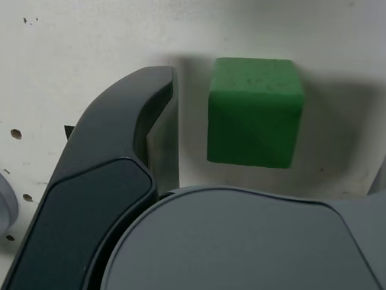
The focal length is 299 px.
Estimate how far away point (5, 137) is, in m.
0.215
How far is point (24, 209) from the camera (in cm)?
25.4
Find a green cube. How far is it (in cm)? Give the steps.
Location: (255, 113)
Opposite edges: (208, 109), (301, 115)
Span in the image = √((301 - 208)² + (115 - 109)²) = 93 px
Actual span ≈ 3.6 cm
Depth = focal length × actual span / span in the image = 299 × 3.6 / 93 = 11.6 cm
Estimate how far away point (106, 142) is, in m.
0.081
